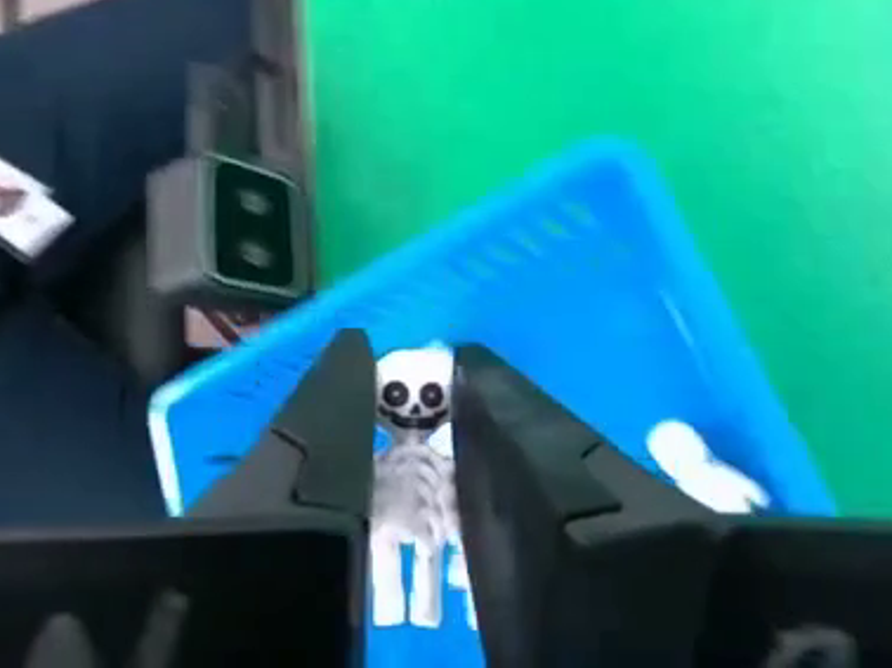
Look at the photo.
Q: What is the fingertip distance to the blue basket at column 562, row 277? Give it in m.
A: 0.109 m
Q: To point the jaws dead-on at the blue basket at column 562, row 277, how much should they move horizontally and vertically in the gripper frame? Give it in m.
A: right 0.049 m, then down 0.025 m
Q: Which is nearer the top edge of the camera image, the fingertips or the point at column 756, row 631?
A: the fingertips
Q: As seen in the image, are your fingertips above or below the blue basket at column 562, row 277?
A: below
